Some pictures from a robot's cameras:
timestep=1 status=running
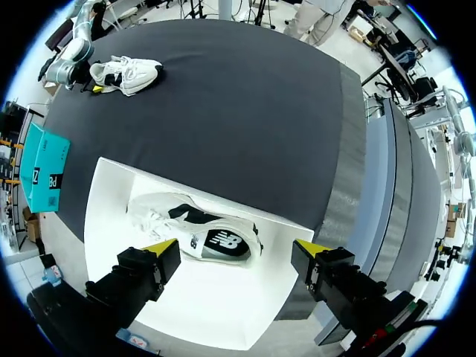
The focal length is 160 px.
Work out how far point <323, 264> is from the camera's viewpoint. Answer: 2.5 inches.
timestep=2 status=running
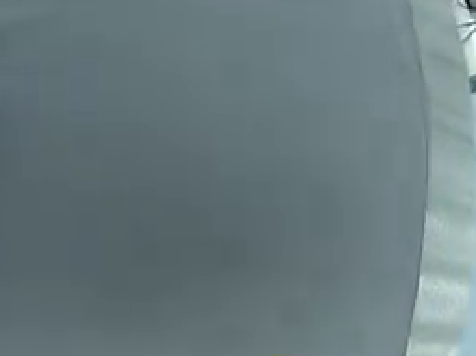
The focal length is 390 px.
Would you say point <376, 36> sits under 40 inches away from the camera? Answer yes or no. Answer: Yes.
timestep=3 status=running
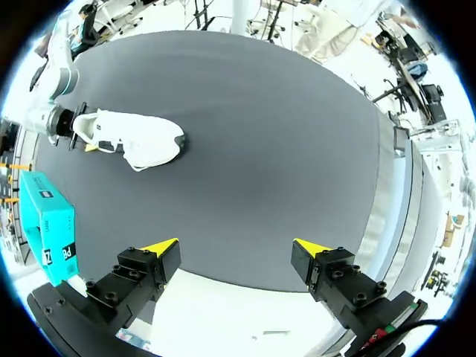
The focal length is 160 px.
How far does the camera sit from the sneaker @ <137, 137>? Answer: 9.4 inches.
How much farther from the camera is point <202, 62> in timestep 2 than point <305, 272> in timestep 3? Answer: 12.2 inches.
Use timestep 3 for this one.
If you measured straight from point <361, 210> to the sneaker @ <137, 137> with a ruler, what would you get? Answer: 22.8 inches.
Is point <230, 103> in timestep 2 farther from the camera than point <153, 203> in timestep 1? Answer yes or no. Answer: Yes.
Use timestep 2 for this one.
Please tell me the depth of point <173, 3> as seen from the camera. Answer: 15.6 inches.
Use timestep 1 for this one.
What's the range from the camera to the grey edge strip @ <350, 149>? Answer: 14.8 inches.
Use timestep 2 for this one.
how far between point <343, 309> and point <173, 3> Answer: 14.6 inches.
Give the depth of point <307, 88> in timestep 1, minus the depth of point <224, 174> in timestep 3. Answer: 2.2 inches.
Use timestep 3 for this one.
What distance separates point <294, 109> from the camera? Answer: 13.2 inches.
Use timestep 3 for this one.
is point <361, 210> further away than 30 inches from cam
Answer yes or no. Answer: No.
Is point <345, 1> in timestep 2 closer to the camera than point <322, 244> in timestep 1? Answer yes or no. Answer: No.
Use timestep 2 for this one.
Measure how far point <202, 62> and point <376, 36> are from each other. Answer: 10.0 inches.
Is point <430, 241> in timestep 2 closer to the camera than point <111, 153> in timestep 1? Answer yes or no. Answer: No.
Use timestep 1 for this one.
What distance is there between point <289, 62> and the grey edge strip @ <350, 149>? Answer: 13.3 inches.
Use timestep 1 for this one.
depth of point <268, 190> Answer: 13.8 inches.
